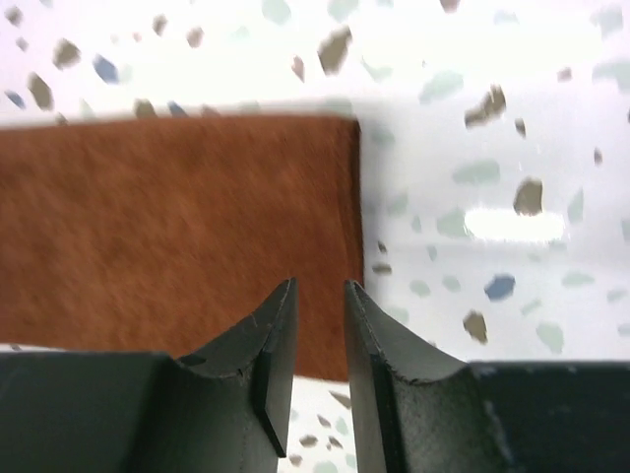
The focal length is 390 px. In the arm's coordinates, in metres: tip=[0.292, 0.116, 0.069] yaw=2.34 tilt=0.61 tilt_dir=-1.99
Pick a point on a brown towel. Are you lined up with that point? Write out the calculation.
Brown towel: pixel (150, 232)
Spot straight below the gripper: (347, 245)
Error right in the picture ≈ -0.118 m
Error up in the picture ≈ -0.001 m
Picture right, in the arm's axes = (cos(yaw), sin(yaw)) = (cos(2.34), sin(2.34)) = (-0.696, 0.718)
Picture up, in the arm's axes = (-sin(yaw), cos(yaw)) = (-0.718, -0.696)
Move = error right × picture right + error up × picture up = -0.118 × (-0.696, 0.718) + (-0.001) × (-0.718, -0.696) = (0.083, -0.084) m
Target = tip + move = (0.292, 0.116) + (0.083, -0.084) = (0.375, 0.032) m
Distance to move = √(0.083² + (-0.084)²) = 0.118 m
Lined up (within 0.02 m)? 0.118 ≥ 0.02, so no
